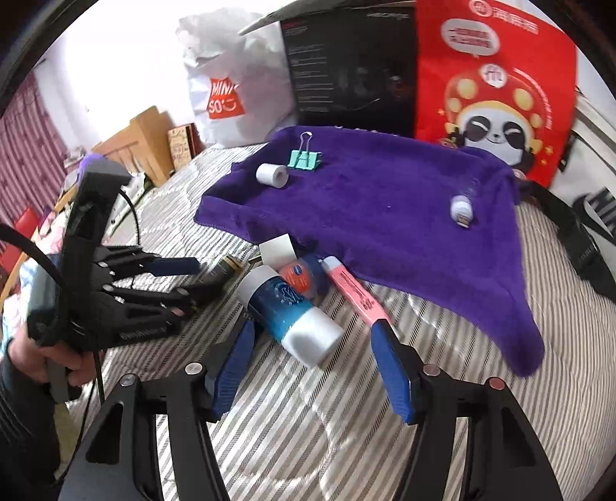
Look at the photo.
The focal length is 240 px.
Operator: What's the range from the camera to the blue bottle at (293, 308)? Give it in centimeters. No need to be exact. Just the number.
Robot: 15
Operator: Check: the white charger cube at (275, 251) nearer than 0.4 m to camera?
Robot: yes
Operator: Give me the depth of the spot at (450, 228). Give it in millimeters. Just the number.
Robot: 209
